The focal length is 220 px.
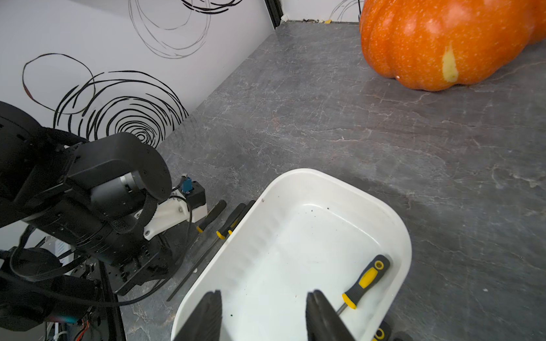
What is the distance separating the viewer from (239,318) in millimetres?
266

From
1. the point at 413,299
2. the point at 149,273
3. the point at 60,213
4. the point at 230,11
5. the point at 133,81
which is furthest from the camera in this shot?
the point at 230,11

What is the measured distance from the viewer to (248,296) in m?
0.277

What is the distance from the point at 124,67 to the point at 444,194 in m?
0.666

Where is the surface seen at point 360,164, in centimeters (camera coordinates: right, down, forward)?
(12.5, -0.7, 32.3)

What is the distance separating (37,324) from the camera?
0.292 meters

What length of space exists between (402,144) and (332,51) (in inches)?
11.19

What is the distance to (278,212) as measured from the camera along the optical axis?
301mm

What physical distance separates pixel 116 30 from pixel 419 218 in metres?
0.664

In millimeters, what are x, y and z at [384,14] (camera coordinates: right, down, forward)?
(144, -189, 298)

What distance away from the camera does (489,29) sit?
24.0cm

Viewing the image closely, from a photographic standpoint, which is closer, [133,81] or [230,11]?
[133,81]

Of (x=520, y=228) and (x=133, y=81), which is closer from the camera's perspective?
(x=520, y=228)

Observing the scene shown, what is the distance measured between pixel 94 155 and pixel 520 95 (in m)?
0.481

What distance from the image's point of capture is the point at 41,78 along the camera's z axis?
0.435m

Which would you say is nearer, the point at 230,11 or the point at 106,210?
the point at 106,210

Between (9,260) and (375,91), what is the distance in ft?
1.837

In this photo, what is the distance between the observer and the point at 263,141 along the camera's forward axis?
42.8cm

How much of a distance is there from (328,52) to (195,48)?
0.360 meters

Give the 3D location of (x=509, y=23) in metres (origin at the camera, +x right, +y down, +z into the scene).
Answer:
(0.236, -0.137, 0.235)

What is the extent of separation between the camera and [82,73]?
1.550 ft

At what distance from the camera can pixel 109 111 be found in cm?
53.2

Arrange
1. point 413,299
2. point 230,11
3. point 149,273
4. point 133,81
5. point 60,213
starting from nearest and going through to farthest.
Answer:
1. point 60,213
2. point 413,299
3. point 149,273
4. point 133,81
5. point 230,11
